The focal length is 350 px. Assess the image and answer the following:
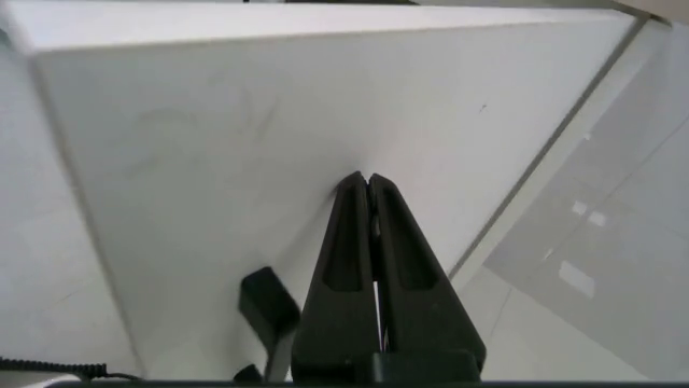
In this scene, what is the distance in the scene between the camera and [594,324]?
38.52 inches

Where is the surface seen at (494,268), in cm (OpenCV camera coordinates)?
(48.8, 23.2, 111.7)

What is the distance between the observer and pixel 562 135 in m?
0.348

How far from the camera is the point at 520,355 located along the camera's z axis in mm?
900

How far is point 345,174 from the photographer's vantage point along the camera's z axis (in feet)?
0.394

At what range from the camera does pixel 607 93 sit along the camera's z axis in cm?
32.1

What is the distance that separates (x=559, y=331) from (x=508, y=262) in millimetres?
223

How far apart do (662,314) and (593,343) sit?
0.603 ft

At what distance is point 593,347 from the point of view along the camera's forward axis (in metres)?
0.955

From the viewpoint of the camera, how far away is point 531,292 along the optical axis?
1.068 m

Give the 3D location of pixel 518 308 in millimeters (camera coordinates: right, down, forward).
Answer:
(507, 323, 1002)

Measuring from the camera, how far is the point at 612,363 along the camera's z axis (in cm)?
93.2

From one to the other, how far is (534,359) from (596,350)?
20.5 centimetres

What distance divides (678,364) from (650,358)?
0.170 feet
